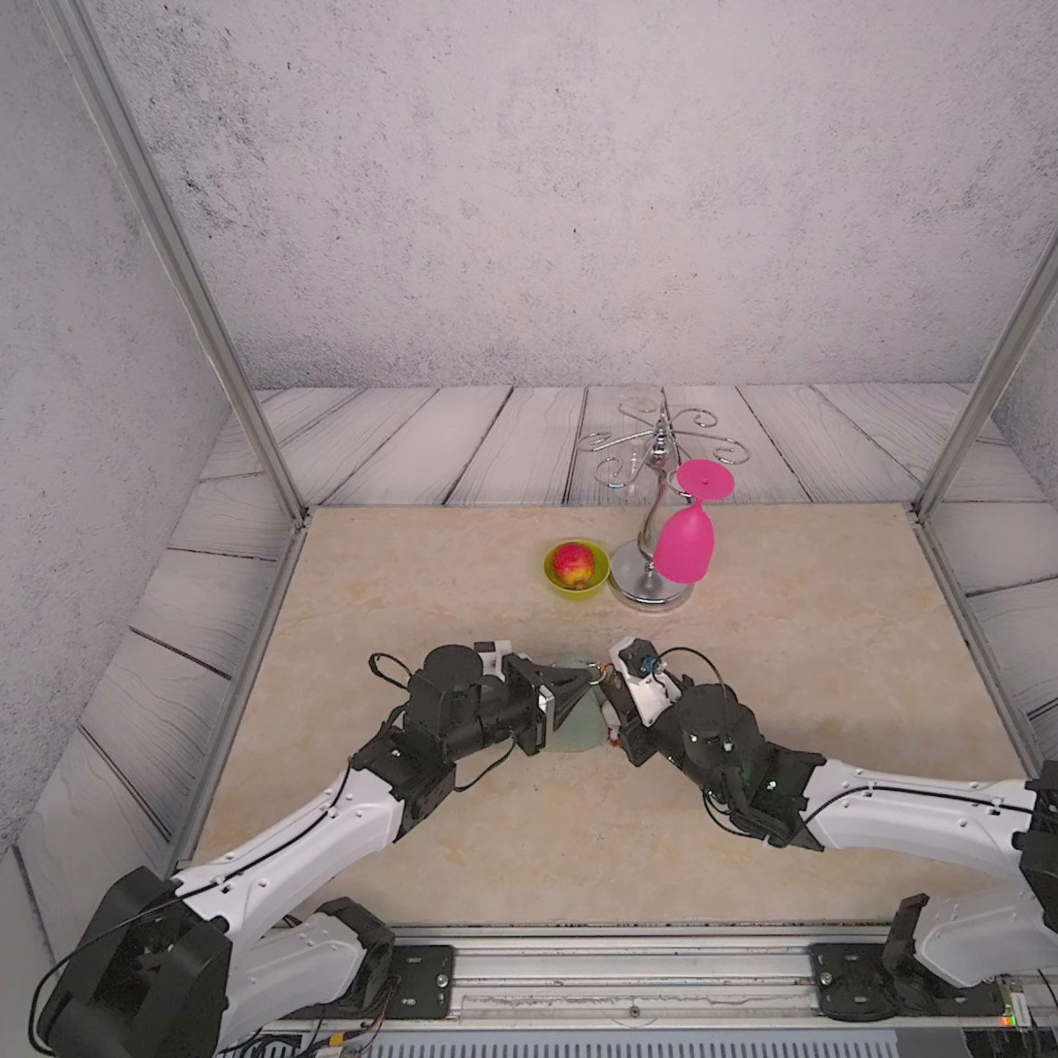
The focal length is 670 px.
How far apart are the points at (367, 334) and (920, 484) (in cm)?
100.8
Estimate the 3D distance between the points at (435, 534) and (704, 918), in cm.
74.5
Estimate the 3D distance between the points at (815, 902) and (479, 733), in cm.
47.8
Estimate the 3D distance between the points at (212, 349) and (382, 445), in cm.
29.2
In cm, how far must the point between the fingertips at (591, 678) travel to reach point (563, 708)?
6.0
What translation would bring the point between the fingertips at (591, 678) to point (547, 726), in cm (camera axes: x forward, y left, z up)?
-6.1, 4.8, -4.0
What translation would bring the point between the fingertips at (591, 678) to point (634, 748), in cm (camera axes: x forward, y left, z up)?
-6.0, -4.5, -6.5
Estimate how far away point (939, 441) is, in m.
1.17
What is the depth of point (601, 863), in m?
0.83
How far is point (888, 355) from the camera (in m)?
1.04
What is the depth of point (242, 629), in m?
1.09
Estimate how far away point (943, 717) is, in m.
0.96
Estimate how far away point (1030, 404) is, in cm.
99.6
